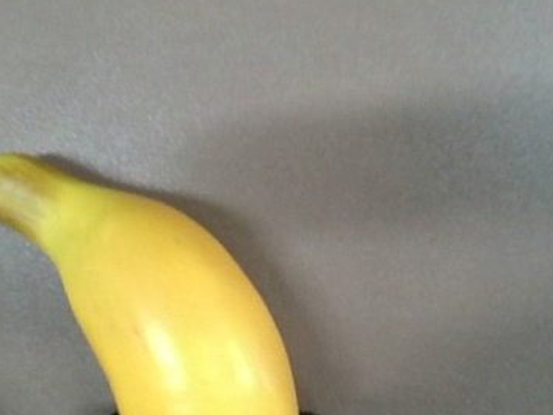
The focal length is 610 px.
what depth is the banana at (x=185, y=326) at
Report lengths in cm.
About 12 cm
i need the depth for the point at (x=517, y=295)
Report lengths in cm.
About 15 cm
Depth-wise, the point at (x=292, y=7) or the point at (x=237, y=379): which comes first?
The point at (x=237, y=379)
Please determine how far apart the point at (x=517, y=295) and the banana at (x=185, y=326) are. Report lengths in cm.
About 8 cm
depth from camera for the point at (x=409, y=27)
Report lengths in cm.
About 15 cm
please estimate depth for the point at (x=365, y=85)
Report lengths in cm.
About 15 cm
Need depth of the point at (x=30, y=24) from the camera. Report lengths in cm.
About 15 cm
